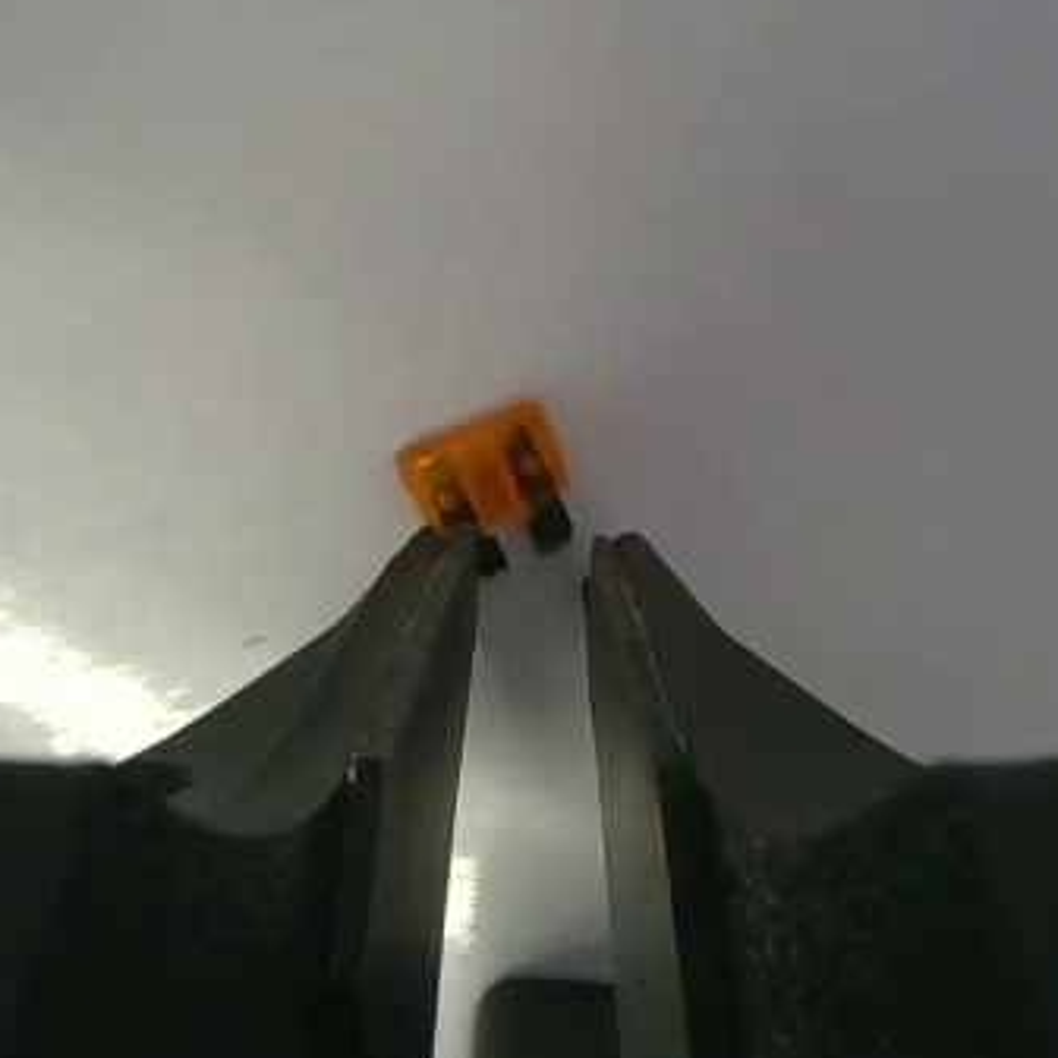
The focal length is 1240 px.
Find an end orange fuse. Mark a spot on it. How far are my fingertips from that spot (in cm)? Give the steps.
Where the fingertips would meet: pixel (506, 558), depth ≈ 14.9 cm
End orange fuse: pixel (492, 470), depth ≈ 14.8 cm
Forward = object depth − fingertip depth = 14.8 − 14.9 = -0.1 cm
Right of the fingertips ≈ -0.2 cm
Down from the fingertips ≈ -1.0 cm
Straight-line distance = √(forward² + right² + down²) = √((-0.1)² + (-0.2)² + (-1.0)²) = 1.0 cm
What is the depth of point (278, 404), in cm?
14.8
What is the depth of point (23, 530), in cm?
14.9
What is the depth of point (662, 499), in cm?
15.1
